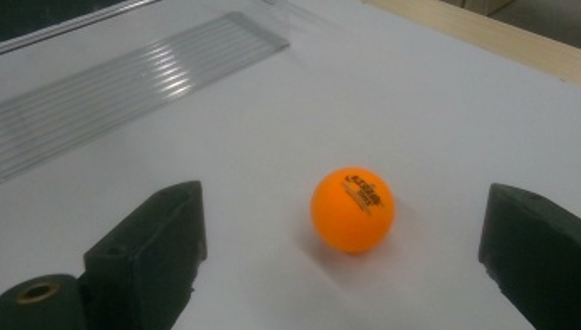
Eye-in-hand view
in the picture how much farther away the spot at (334, 2) is than the spot at (213, 186)
Report lengths in centimetres.
=> 15.9 centimetres
What depth would a depth sensor at the camera report for the spot at (359, 193) (centimetres)?
=> 16.0 centimetres
Range to the spot at (325, 307) (centimetres)?
=> 16.6 centimetres
Can you tell me whether the spot at (148, 36) or the spot at (312, 208) is closer to the camera?
=> the spot at (312, 208)
Guess how far the spot at (486, 46) is from the lens. Report lengths in centimetres.
=> 34.4 centimetres
